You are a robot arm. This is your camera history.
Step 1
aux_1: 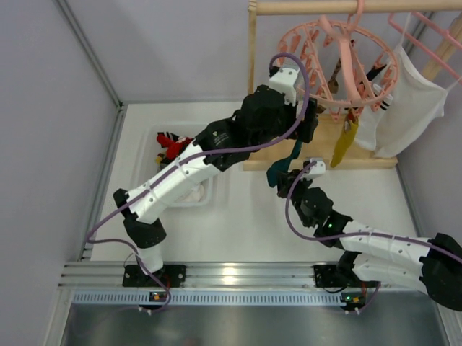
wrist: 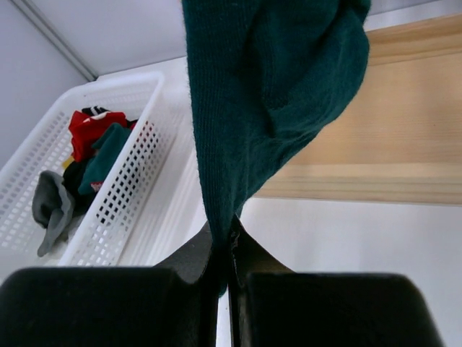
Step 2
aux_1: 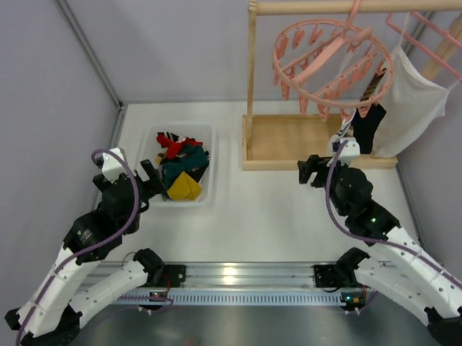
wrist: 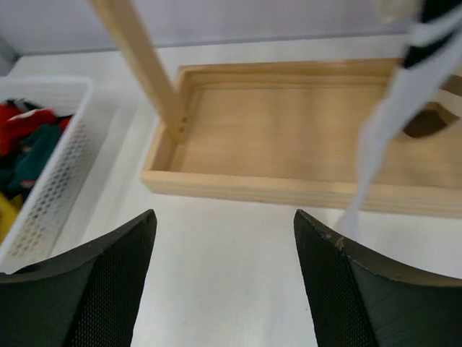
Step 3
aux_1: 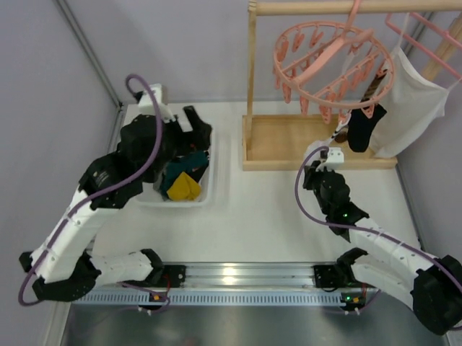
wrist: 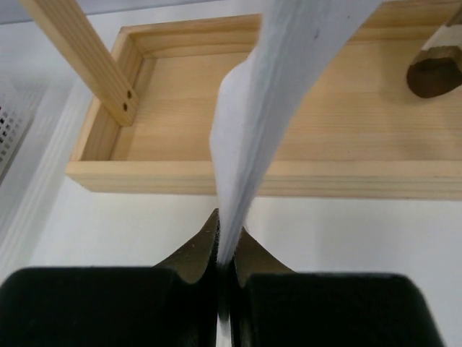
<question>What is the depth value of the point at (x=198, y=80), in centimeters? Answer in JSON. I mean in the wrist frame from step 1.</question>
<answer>{"answer_cm": 6.3}</answer>
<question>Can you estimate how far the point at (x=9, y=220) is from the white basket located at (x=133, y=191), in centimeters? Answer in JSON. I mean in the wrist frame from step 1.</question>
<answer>{"answer_cm": 23.1}</answer>
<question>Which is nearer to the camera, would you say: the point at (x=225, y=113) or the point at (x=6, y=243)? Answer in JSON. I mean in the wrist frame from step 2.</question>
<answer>{"answer": "point at (x=6, y=243)"}</answer>
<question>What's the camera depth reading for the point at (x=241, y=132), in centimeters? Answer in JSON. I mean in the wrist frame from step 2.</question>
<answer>{"answer_cm": 47.5}</answer>
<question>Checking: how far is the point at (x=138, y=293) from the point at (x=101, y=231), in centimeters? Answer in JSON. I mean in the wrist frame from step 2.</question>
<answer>{"answer_cm": 36.5}</answer>
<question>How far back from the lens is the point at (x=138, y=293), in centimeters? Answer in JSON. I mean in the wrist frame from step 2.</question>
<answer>{"answer_cm": 11.9}</answer>
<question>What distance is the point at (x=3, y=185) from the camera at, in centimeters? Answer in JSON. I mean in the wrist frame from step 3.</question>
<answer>{"answer_cm": 37.4}</answer>
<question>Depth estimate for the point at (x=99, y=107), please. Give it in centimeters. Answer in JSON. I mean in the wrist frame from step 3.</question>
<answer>{"answer_cm": 33.7}</answer>
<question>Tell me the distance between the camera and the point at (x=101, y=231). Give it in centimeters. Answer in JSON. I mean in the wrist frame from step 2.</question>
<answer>{"answer_cm": 44.3}</answer>
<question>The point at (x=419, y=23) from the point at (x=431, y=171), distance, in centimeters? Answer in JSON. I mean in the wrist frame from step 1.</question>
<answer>{"answer_cm": 22.4}</answer>
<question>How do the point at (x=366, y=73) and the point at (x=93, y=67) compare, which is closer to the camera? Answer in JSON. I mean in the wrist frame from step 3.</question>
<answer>{"answer": "point at (x=93, y=67)"}</answer>
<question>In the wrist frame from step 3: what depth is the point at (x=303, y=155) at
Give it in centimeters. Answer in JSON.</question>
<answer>{"answer_cm": 31.4}</answer>
